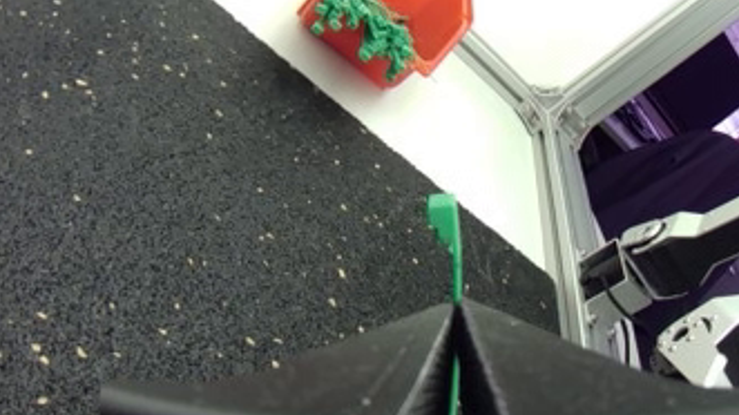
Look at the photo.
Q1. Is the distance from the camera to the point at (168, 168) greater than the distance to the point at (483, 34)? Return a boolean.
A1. false

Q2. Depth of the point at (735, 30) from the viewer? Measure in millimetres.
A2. 2062

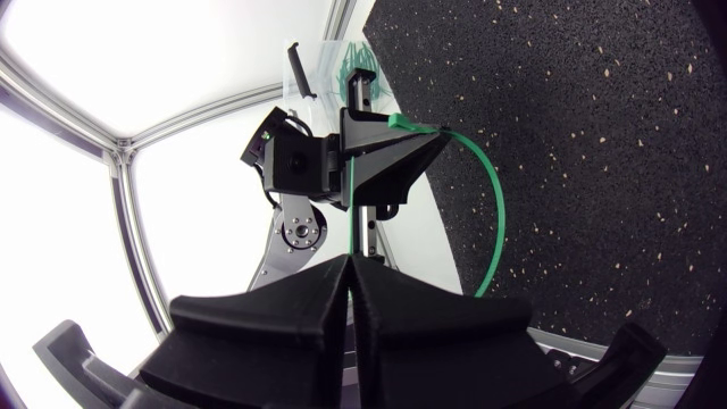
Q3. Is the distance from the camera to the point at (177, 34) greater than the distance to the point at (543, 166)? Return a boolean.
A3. true

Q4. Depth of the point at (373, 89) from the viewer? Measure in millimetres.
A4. 499

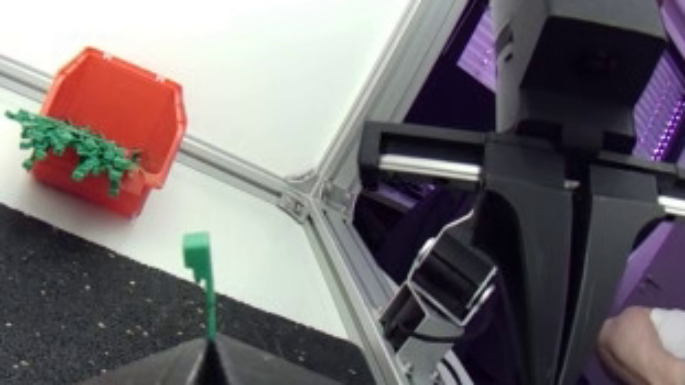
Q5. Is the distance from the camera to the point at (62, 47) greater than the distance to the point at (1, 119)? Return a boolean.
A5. true

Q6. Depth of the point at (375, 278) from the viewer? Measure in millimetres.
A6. 672

